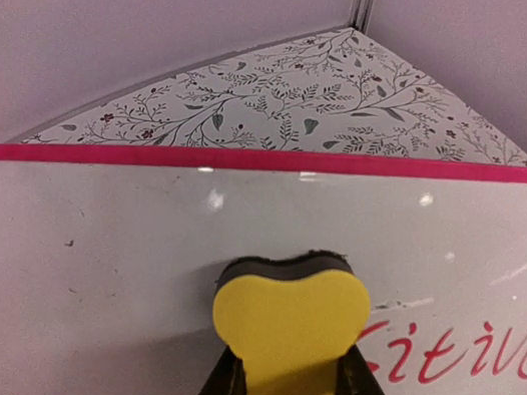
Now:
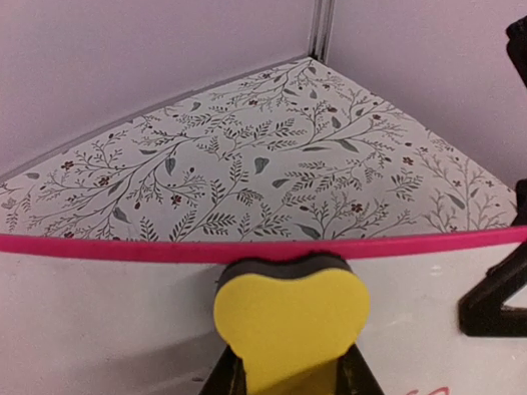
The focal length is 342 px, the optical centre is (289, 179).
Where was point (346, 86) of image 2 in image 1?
[388, 58]
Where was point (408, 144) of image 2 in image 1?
[450, 118]
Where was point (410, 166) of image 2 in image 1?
[453, 139]
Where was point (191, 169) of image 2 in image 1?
[240, 126]
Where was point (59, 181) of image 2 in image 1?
[98, 133]
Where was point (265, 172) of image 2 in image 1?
[314, 133]
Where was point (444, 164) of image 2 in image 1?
[484, 141]
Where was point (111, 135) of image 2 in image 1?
[154, 90]
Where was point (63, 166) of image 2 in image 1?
[103, 119]
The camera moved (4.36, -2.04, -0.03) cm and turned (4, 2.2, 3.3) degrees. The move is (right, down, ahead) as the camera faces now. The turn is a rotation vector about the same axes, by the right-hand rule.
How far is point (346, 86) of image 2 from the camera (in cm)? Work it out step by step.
Same point in image 1: (388, 58)
Lens distortion: too large to triangulate
Depth ≈ 59.9 cm
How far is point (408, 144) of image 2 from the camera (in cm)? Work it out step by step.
Same point in image 1: (450, 118)
Lens distortion: too large to triangulate
Depth ≈ 49.7 cm
